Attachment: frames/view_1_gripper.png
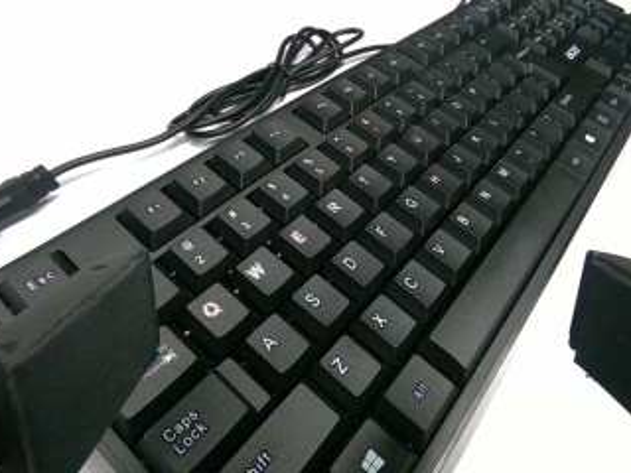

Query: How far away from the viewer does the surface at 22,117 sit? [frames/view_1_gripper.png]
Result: 18.7 cm.
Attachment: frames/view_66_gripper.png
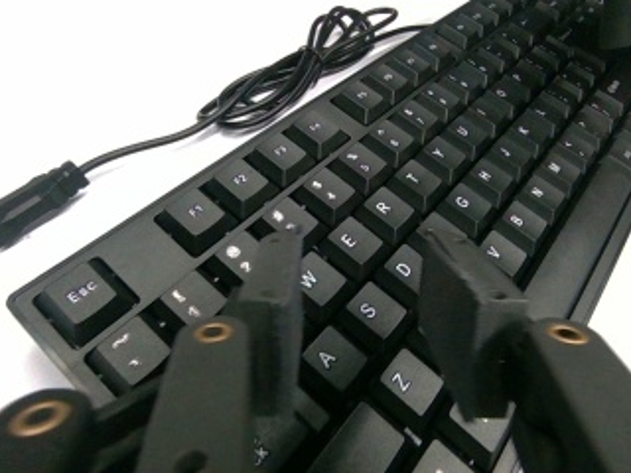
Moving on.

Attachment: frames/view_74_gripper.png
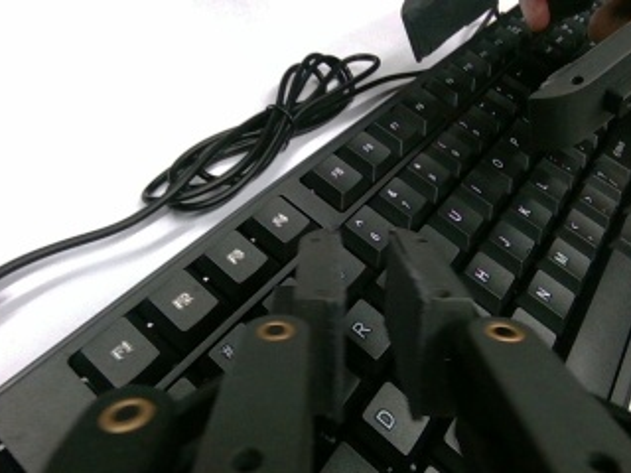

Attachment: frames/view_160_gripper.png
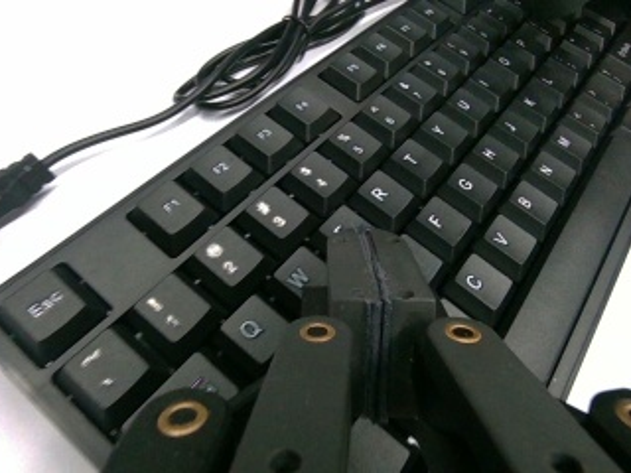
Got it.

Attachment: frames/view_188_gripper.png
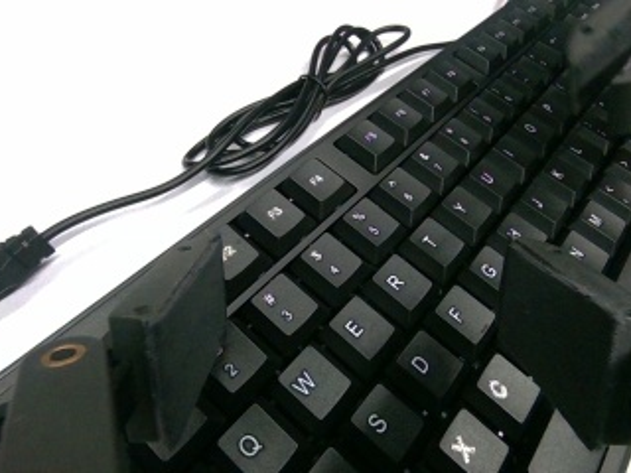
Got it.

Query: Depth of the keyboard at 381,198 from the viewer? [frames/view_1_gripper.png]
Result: 16.1 cm.
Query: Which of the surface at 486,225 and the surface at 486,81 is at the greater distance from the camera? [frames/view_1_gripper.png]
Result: The surface at 486,81.
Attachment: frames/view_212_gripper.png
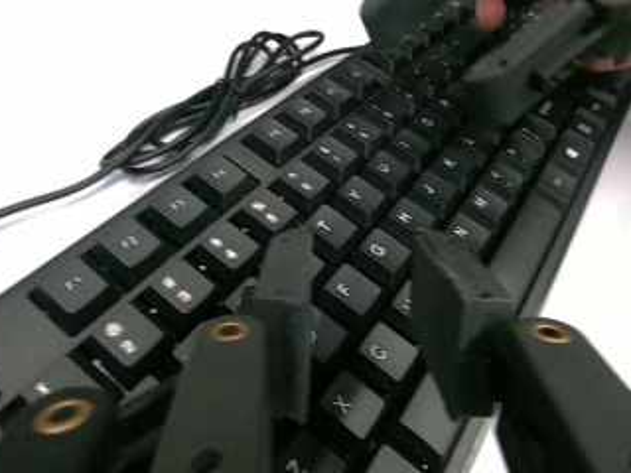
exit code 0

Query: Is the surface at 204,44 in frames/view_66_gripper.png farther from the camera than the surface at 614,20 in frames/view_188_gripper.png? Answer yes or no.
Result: Yes.
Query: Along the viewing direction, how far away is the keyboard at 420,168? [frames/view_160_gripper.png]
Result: 13.9 cm.
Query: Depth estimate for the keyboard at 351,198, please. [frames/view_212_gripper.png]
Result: 15.3 cm.
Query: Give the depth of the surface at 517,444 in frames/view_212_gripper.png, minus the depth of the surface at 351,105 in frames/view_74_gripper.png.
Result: -14.2 cm.
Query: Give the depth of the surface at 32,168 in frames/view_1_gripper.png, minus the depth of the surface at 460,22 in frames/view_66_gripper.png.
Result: -6.3 cm.
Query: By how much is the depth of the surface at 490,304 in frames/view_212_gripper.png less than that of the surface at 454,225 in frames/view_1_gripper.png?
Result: 8.6 cm.
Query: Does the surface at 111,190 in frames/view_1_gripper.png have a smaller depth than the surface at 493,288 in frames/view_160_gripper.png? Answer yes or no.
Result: No.
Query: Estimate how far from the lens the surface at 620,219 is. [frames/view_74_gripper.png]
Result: 16.7 cm.
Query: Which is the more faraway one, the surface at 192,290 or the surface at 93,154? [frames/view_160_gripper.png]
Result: The surface at 93,154.
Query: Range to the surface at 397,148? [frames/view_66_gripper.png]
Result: 16.0 cm.
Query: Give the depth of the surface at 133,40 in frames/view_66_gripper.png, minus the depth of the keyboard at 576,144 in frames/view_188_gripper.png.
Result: 4.2 cm.
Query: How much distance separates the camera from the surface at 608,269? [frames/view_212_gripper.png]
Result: 17.6 cm.
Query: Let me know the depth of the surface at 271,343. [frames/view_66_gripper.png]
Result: 7.3 cm.
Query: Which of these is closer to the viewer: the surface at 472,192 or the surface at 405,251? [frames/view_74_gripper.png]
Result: The surface at 405,251.
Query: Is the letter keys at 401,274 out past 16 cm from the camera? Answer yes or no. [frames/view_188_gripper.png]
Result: No.
